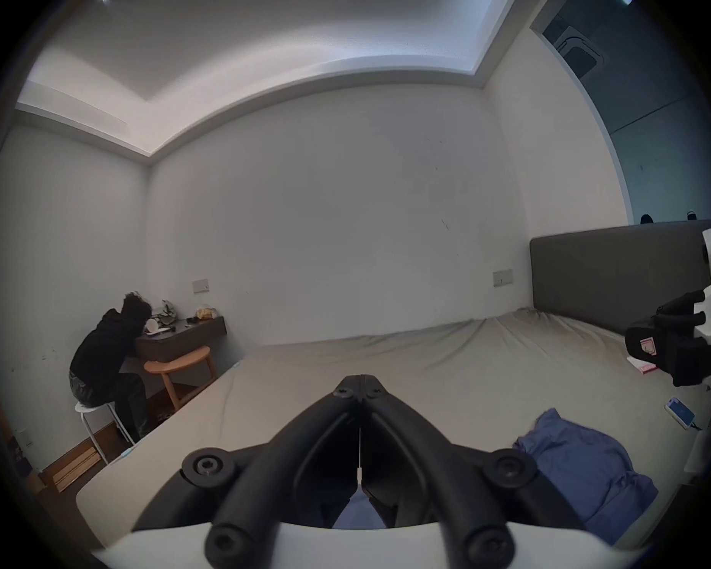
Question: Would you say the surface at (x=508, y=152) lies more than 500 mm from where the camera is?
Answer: Yes.

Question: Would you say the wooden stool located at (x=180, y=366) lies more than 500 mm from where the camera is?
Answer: Yes.

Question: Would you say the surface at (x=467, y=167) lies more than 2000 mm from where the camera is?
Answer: No.

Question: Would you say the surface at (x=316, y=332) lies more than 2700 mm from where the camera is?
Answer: No.

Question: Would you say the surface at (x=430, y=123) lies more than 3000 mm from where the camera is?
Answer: No.

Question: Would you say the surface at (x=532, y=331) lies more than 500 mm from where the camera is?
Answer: Yes.

